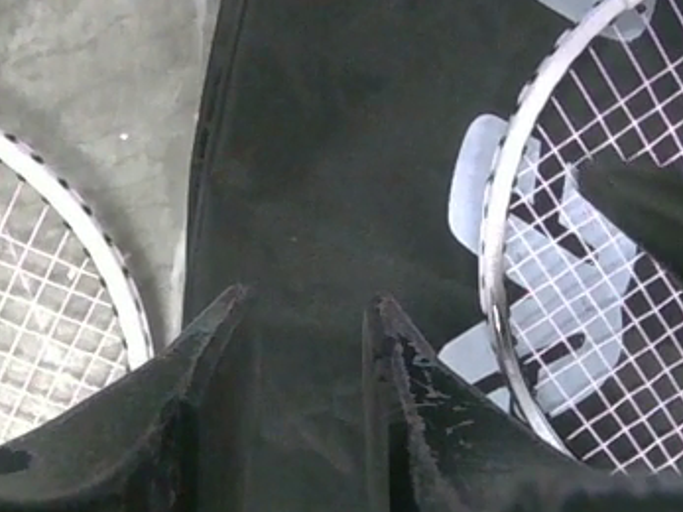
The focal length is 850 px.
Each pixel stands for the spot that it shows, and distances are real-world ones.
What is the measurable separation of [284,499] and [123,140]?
12.4 centimetres

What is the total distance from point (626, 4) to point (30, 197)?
0.632 ft

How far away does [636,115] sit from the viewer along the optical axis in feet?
0.891

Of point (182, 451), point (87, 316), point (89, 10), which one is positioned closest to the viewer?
point (182, 451)

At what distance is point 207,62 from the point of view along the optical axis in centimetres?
25.4

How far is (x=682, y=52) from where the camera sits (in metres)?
0.268

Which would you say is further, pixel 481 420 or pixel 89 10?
pixel 89 10

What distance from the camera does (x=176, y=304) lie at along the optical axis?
0.271 meters

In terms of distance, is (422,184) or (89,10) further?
(422,184)

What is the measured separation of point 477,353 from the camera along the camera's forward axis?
0.286 meters

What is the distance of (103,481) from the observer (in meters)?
0.069

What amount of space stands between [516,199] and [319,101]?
0.071 m

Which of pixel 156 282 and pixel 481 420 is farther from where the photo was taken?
pixel 156 282

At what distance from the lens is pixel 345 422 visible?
0.910ft

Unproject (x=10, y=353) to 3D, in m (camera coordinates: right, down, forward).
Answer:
(-0.103, 0.030, 0.268)

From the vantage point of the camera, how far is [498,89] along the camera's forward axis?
0.265 metres

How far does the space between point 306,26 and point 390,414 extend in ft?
0.603

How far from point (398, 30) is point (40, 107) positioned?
0.110m

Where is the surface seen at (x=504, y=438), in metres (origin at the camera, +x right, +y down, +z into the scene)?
(0.016, 0.018, 0.084)

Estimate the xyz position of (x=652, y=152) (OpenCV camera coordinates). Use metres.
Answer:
(0.102, -0.034, 0.275)

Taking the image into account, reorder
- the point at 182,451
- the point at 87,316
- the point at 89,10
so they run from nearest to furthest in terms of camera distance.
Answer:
the point at 182,451, the point at 89,10, the point at 87,316

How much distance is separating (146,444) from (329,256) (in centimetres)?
18.9

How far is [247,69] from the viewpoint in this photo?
254 millimetres
